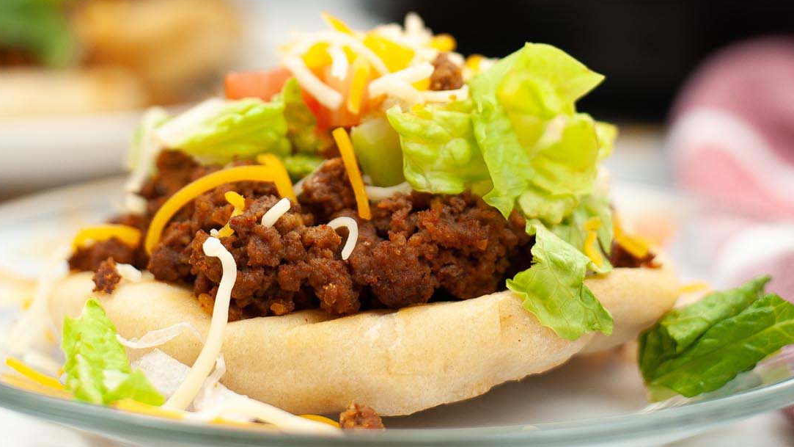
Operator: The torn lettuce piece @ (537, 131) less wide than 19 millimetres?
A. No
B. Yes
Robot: A. No
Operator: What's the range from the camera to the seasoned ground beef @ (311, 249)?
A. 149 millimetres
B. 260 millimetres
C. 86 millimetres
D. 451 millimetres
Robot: D. 451 millimetres
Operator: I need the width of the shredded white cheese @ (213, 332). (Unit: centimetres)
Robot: 0.3 centimetres.
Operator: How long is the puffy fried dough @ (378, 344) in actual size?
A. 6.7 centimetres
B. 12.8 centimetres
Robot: B. 12.8 centimetres
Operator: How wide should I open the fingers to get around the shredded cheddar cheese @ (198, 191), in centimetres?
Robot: 0.3 centimetres.
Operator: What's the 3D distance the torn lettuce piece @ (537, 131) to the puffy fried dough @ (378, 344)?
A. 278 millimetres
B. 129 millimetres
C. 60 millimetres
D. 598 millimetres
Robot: C. 60 millimetres
